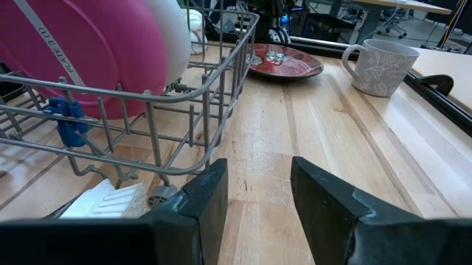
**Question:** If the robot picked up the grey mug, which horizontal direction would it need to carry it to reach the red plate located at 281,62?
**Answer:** left

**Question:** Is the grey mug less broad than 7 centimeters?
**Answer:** no

